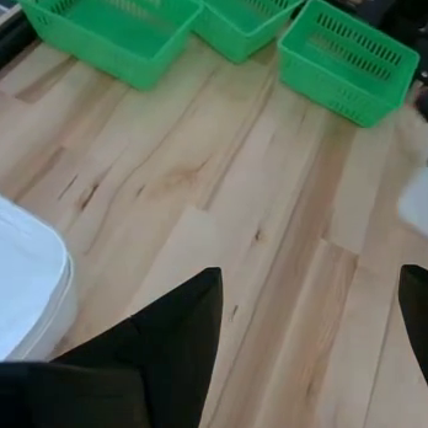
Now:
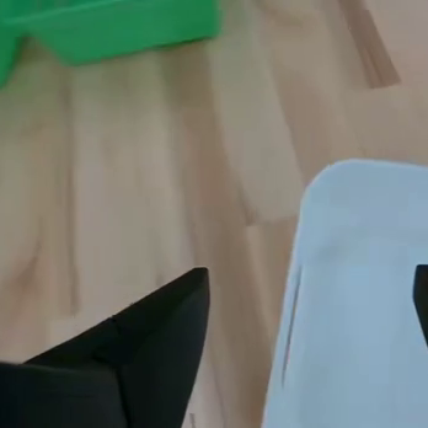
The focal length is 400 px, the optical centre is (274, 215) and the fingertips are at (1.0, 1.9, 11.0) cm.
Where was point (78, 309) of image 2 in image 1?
[207, 208]
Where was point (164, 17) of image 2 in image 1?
[351, 102]
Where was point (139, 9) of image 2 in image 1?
[344, 90]
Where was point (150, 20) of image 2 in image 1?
[344, 98]
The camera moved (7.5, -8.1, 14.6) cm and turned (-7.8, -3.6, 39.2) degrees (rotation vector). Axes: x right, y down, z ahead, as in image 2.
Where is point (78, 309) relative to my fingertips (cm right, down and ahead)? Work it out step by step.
Match in image 1: (207, 208)
Lens distortion: small
Corrected for the turn = (207, 208) rotated by (7.8, 3.6, -39.2) degrees = (223, 193)
Parallax in x = 223 - 78 = 145 px
Pixels from centre = 223 - 274 = -51 px
Depth = (focal length × move right - pixels from centre × move ahead) / parallax = (400 × 7.5 - (-51) × 14.6) / 145 = (3000 - (-744.6)) / 145 = 3744.6 / 145 = 25.8 cm
Right of the camera ≈ -12.8 cm
Down from the camera ≈ 6.1 cm
From the fingertips = (right, down, depth) - fingertips = (-12.8, 6.1, 25.8) - (1.0, 1.9, 11.0) = (-13.8, 4.2, 14.8) cm
If I closed now, would that point be between the fingertips? no
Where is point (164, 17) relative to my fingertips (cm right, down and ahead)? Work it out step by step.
Match in image 1: (351, 102)
Lens distortion: small
Corrected for the turn = (351, 102) rotated by (7.8, 3.6, -39.2) degrees = (267, 10)
Parallax in x = 267 - 164 = 103 px
Pixels from centre = 267 - 274 = -7 px
Depth = (focal length × move right - pixels from centre × move ahead) / parallax = (400 × 7.5 - (-7) × 14.6) / 103 = (3000 - (-102.2)) / 103 = 3102.2 / 103 = 30.1 cm
Right of the camera ≈ -8.4 cm
Down from the camera ≈ -15.0 cm
From the fingertips = (right, down, depth) - fingertips = (-8.4, -15.0, 30.1) - (1.0, 1.9, 11.0) = (-9.4, -16.9, 19.1) cm
If I closed now, would that point be between the fingertips? no
